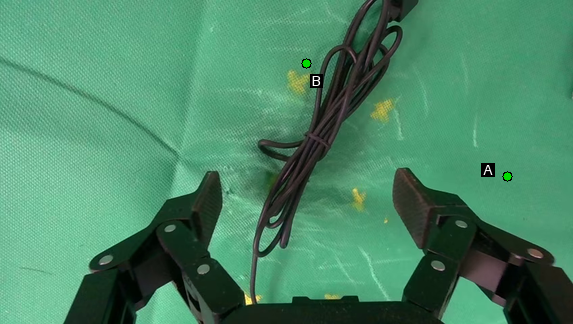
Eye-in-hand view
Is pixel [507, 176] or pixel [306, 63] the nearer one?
pixel [306, 63]
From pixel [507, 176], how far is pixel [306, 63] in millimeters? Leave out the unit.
168
